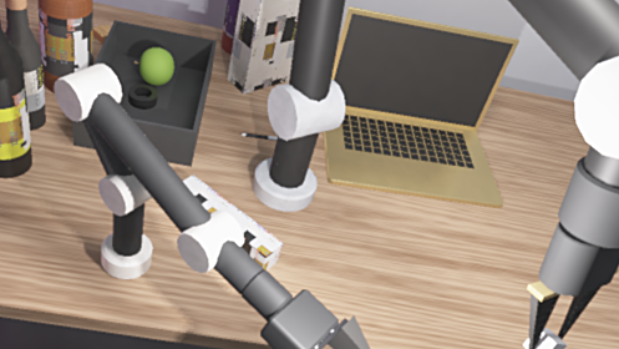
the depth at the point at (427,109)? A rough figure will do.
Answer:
1.3 metres.
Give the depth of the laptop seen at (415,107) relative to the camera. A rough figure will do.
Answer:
1.3 metres.
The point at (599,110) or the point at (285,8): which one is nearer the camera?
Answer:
The point at (599,110).
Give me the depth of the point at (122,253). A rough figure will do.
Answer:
0.9 metres.
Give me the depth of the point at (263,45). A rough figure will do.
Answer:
1.2 metres.
